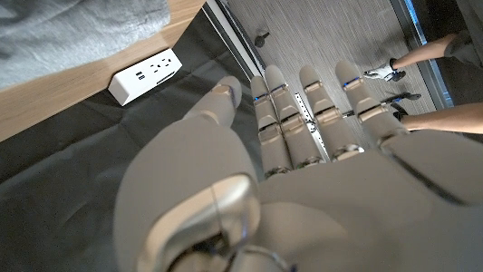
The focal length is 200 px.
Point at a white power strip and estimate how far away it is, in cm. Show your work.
Location: (136, 80)
Endpoints: (112, 93), (176, 56)
Apparent span = sqrt((176 - 112)**2 + (93 - 56)**2) = 74 px
True span ~ 14.6 cm
Depth = focal length * true span / apparent span = 200 * 14.6 / 74 = 39.5 cm
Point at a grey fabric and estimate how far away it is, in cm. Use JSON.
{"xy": [63, 4], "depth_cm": 12.1}
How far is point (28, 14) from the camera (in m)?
0.11
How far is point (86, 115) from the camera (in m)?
0.38
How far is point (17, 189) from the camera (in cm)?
29.7
